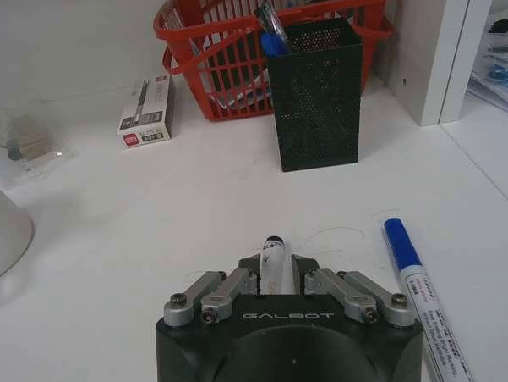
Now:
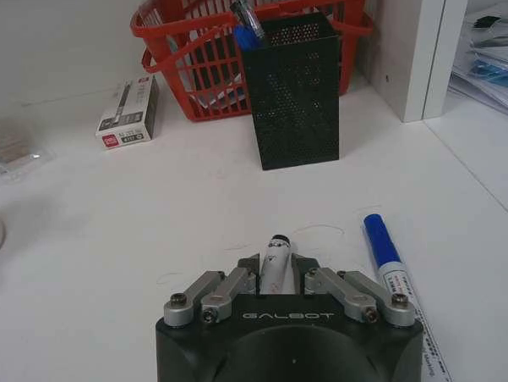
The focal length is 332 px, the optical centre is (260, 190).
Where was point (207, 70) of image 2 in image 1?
[228, 72]
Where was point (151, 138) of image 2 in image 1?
[170, 137]
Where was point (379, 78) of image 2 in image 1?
[396, 81]
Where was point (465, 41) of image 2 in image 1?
[483, 45]
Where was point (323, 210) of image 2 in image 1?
[343, 212]
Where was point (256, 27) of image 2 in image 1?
[280, 32]
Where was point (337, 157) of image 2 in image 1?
[356, 160]
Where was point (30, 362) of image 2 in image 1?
[66, 354]
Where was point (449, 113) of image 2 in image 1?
[465, 118]
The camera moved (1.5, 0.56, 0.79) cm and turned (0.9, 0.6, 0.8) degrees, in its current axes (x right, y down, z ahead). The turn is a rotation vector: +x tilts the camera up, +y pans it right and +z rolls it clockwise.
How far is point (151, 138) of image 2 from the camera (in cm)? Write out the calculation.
In image 1: (170, 137)
Lens distortion: small
Corrected for the turn = (170, 137) rotated by (-0.9, -0.6, -0.8) degrees = (166, 143)
Disparity in x = 166 − 151 = 15 px
Pixels from centre = 166 − 260 = -94 px
Depth = (focal length × move right − pixels from centre × move ahead) / disparity = (332 × 1.5 − (-94) × 0.79) / 15 = (498 − (-74.26)) / 15 = 572.26 / 15 = 38.2 cm
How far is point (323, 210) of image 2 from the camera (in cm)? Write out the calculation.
In image 1: (343, 212)
Lens distortion: small
Corrected for the turn = (343, 212) rotated by (-0.9, -0.6, -0.8) degrees = (340, 216)
Disparity in x = 340 − 323 = 17 px
Pixels from centre = 340 − 260 = 80 px
Depth = (focal length × move right − pixels from centre × move ahead) / disparity = (332 × 1.5 − 80 × 0.79) / 17 = (498 − 63.2) / 17 = 434.8 / 17 = 25.6 cm
